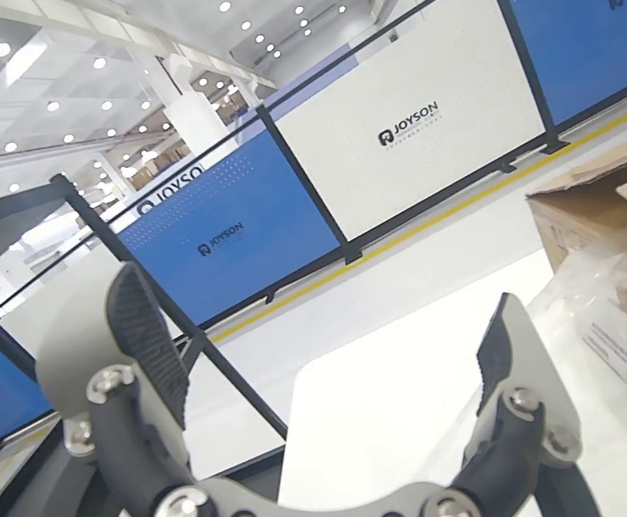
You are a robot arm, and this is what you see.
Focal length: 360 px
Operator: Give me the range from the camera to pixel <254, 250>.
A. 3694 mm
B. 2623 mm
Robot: B
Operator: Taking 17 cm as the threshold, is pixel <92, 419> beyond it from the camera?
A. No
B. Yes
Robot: A
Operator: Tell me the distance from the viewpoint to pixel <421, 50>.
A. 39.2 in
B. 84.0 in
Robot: B
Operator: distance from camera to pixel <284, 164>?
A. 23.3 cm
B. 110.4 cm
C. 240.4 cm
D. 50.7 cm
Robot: C
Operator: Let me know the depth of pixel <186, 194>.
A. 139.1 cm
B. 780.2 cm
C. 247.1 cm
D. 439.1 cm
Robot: C
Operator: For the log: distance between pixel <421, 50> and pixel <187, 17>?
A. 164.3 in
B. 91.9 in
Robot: A
